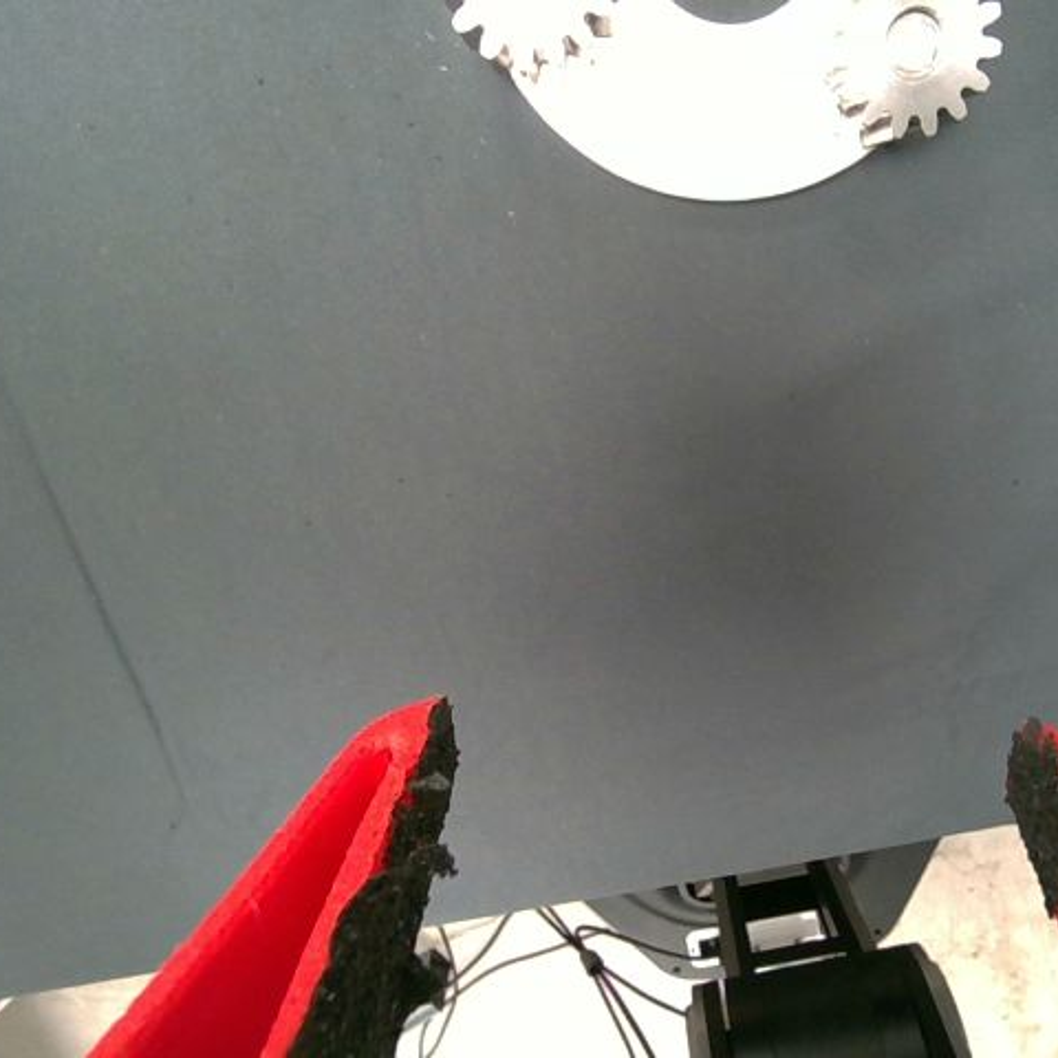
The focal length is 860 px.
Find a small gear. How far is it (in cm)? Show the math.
Pixel: (911, 54)
Edges: (832, 73), (984, 73)
Apparent size = 984 − 832 = 152 px
Real size ≈ 4.2 cm
Depth = focal length × real size ÷ apparent size = 860 × 4.2 ÷ 152 = 23.8 cm
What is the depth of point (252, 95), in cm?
23.4
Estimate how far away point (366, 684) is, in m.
0.301
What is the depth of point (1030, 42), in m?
0.241
